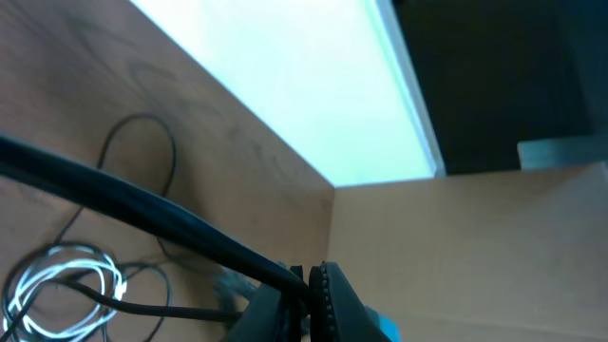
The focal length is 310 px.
Q1. How far does the spot at pixel 383,118 lie from the point of view of this shot, in cm?
A1. 73.3 cm

Q2. Estimate depth: the spot at pixel 396,111. Give it in cm.
A2. 70.4 cm

Q3. Between the spot at pixel 424,33 and the spot at pixel 555,161, what's closest to the camera?
A3. the spot at pixel 424,33

Q4. Is the spot at pixel 317,69 more in the foreground than the spot at pixel 79,311? Reply YES or NO.
A4. NO

Q5. What depth would a depth sensor at the camera report for the spot at pixel 193,49, in cm?
A5. 60.0 cm

Q6. Using depth, how far is the spot at pixel 79,311 from the spot at pixel 317,69, in cm?
A6. 54.6 cm

